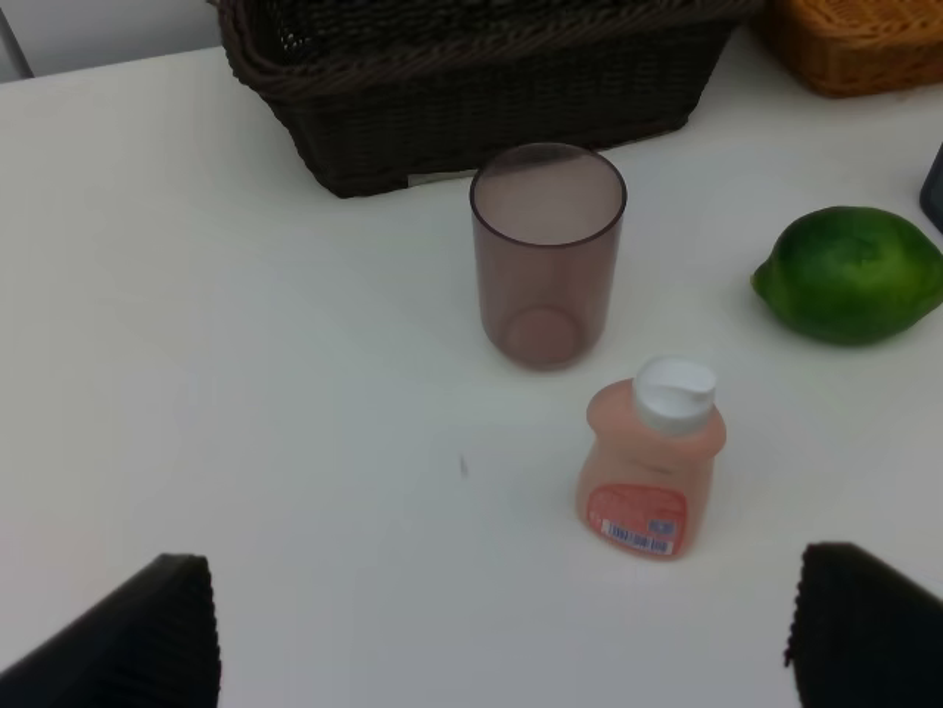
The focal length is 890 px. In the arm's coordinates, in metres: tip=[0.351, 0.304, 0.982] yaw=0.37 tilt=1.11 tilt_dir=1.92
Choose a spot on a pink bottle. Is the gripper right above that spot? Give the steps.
Pink bottle: pixel (651, 462)
Where the gripper would land: below the picture
Offset right in the picture ≈ 0.068 m
Offset up in the picture ≈ 0.127 m
Picture right, in the arm's axes = (cos(yaw), sin(yaw)) = (cos(0.37), sin(0.37)) = (0.932, 0.362)
Picture up, in the arm's axes = (-sin(yaw), cos(yaw)) = (-0.362, 0.932)
Move = offset right × picture right + offset up × picture up = 0.068 × (0.932, 0.362) + 0.127 × (-0.362, 0.932) = (0.017, 0.143) m
Goal = tip + move = (0.351, 0.304) + (0.017, 0.143) = (0.368, 0.447) m
Length of the move = √(0.017² + 0.143²) = 0.144 m
Lined up (within 0.02 m)? 0.144 ≥ 0.02, so no
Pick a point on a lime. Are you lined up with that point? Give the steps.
Lime: pixel (853, 275)
Where the gripper would land: below the picture
Offset right in the picture ≈ 0.181 m
Offset up in the picture ≈ 0.245 m
Picture right, in the arm's axes = (cos(yaw), sin(yaw)) = (cos(0.37), sin(0.37)) = (0.932, 0.362)
Picture up, in the arm's axes = (-sin(yaw), cos(yaw)) = (-0.362, 0.932)
Move = offset right × picture right + offset up × picture up = 0.181 × (0.932, 0.362) + 0.245 × (-0.362, 0.932) = (0.080, 0.294) m
Goal = tip + move = (0.351, 0.304) + (0.080, 0.294) = (0.431, 0.598) m
Length of the move = √(0.080² + 0.294²) = 0.305 m
Lined up (within 0.02 m)? 0.305 ≥ 0.02, so no
